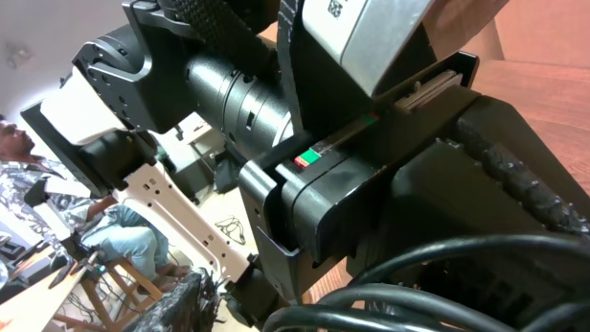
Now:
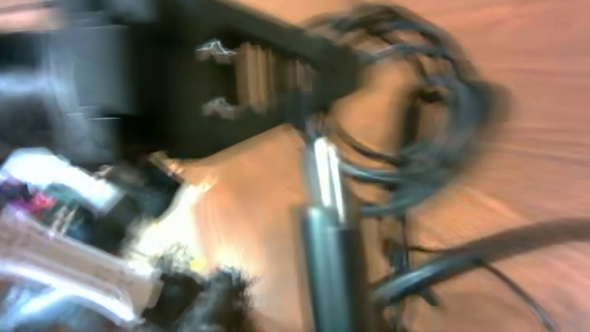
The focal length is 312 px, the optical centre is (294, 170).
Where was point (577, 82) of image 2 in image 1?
out of view
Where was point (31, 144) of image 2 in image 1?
moved
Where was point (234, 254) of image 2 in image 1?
hidden
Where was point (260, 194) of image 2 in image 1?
hidden
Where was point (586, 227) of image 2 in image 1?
out of view
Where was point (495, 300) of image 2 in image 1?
out of view
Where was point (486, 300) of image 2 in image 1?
out of view
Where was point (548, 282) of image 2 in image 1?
out of view
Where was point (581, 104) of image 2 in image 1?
out of view
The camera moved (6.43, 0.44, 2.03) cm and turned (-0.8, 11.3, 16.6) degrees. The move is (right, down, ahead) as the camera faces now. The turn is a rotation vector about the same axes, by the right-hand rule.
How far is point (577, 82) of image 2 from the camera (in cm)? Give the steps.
Match in image 1: out of view, so can't triangulate
Estimated depth ≈ 39.3 cm
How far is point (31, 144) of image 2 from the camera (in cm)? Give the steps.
Match in image 1: it moved, so can't triangulate
Estimated depth ≈ 12.7 cm
